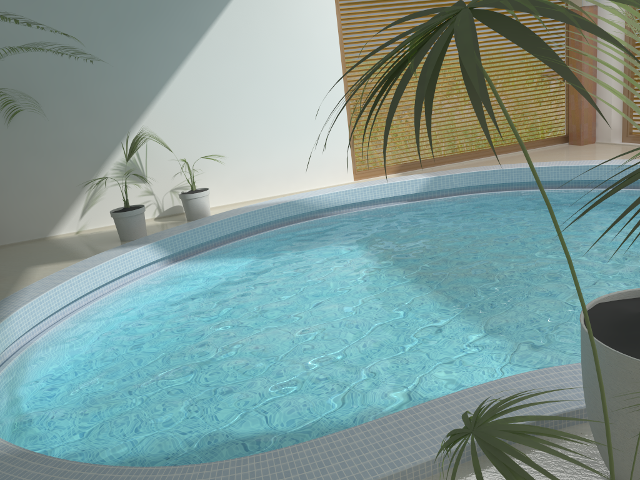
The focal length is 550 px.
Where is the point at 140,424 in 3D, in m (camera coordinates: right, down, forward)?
(-1.06, 1.10, 3.29)

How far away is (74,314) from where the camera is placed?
5209 millimetres

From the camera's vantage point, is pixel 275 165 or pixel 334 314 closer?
pixel 334 314

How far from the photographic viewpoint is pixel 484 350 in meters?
3.63

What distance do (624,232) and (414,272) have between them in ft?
7.31

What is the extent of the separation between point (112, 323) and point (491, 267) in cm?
344

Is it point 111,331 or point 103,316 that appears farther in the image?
point 103,316

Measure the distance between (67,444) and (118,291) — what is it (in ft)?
8.82

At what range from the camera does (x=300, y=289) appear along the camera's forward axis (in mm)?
5128

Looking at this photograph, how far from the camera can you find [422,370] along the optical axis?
11.4ft

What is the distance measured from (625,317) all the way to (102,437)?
2.79 meters

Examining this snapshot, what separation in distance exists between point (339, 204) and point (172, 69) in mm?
2884

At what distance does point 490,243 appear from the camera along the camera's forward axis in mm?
5754

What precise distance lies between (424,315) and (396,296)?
475 mm

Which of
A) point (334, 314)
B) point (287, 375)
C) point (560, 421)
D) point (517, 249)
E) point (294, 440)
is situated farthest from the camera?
point (517, 249)

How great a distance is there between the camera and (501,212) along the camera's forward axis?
685cm

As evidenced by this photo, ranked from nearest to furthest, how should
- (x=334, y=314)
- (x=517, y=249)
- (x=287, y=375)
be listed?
(x=287, y=375) → (x=334, y=314) → (x=517, y=249)

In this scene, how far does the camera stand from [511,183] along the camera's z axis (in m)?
7.92

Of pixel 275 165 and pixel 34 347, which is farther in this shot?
pixel 275 165

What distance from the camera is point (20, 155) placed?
23.2ft

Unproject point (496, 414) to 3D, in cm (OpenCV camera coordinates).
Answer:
(42, 41, 131)

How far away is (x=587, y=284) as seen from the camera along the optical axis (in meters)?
4.45

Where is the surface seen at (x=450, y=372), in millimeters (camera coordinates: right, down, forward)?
(806, 818, 3430)
